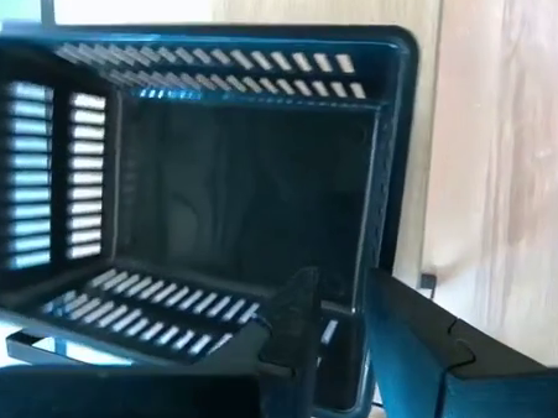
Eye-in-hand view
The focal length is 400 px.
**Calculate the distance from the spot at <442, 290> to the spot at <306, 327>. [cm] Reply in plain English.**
The 3D distance between the spot at <442, 290> and the spot at <306, 327> comes to 25.0 centimeters.

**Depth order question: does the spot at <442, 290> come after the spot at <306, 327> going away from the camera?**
Yes

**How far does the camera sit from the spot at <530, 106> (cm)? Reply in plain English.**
Seen from the camera, the spot at <530, 106> lies at a depth of 25.4 centimeters.

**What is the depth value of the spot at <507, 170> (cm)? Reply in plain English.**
The spot at <507, 170> appears at a camera distance of 26.3 centimeters.

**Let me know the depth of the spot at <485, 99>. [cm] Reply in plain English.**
Looking through the camera, the spot at <485, 99> is about 26.5 centimeters away.

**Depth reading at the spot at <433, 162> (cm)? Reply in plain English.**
The spot at <433, 162> sits 28.4 centimeters from the camera.

